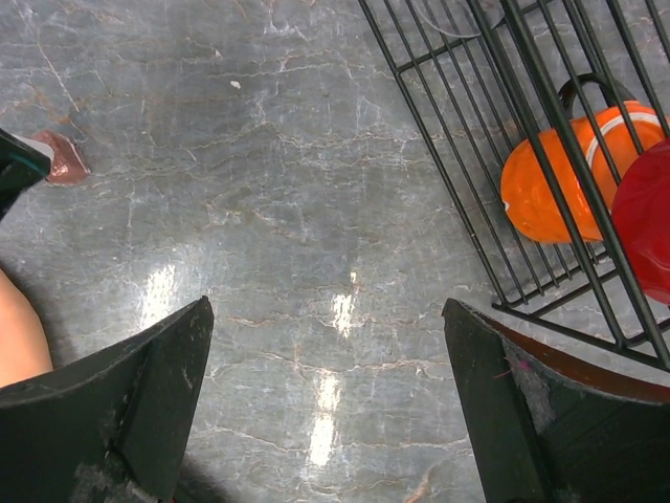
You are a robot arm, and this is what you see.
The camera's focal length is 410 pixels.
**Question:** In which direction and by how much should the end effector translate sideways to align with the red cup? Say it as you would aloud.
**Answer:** right fifteen centimetres

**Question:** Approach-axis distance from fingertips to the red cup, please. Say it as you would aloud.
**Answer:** six centimetres

